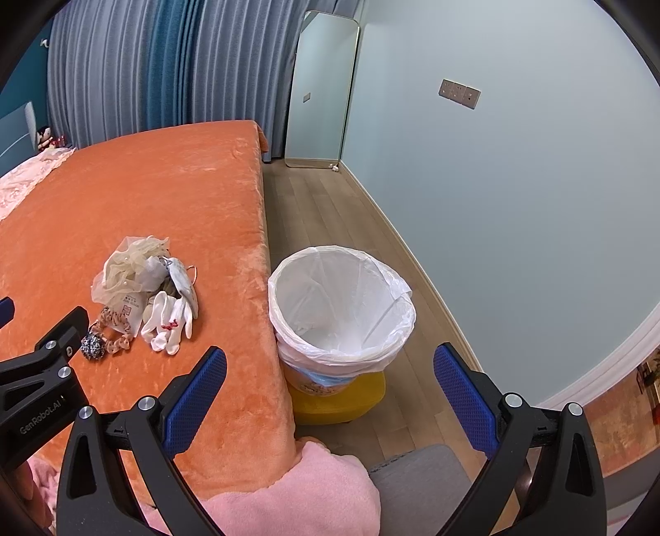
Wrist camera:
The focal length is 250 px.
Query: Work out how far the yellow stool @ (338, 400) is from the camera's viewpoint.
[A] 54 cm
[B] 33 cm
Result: A
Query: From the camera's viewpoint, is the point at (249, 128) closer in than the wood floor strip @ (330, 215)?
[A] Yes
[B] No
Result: A
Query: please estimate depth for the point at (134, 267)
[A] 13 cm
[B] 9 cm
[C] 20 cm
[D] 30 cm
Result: D
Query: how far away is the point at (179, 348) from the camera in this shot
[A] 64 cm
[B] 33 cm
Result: B
